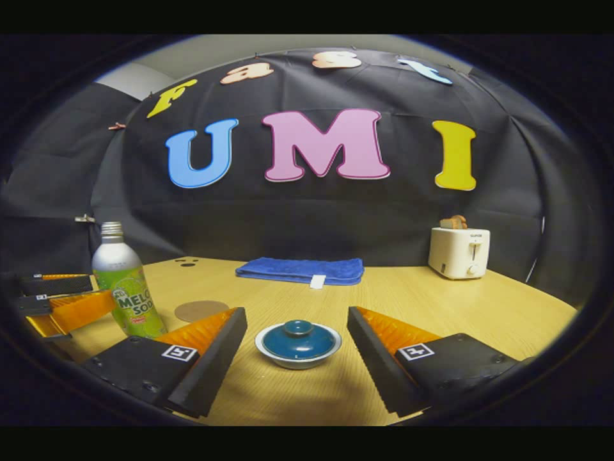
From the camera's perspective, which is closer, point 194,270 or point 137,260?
point 137,260

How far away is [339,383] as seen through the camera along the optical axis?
12.2cm

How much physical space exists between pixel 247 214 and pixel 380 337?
1.888 feet

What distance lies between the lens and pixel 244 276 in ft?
1.61

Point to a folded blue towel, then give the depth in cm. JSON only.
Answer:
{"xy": [300, 269], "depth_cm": 52.2}

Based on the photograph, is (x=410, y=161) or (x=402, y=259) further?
(x=402, y=259)

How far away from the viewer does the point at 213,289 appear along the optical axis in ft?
1.27

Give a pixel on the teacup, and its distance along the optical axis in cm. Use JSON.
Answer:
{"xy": [299, 344], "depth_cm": 14.2}

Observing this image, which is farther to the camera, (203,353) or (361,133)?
(361,133)

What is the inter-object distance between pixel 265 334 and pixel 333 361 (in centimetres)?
8.5

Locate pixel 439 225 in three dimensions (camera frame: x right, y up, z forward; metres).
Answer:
(0.442, 0.030, 0.523)

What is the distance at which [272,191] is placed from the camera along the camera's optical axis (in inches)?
22.48

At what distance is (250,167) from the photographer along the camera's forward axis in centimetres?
55.6

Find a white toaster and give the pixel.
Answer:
(460, 251)

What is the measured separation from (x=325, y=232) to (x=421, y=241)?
32.0cm

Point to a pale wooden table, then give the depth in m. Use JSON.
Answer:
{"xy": [398, 301], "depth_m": 0.324}

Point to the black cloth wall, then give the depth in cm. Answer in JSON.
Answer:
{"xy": [302, 217], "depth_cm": 58.2}

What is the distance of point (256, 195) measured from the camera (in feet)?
1.90

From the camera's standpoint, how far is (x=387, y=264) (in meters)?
0.58

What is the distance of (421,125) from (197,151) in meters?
0.78

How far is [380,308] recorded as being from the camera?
0.30m

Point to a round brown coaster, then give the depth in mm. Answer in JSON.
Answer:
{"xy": [201, 310], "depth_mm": 269}

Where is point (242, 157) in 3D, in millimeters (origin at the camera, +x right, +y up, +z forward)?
(-199, 269, 549)
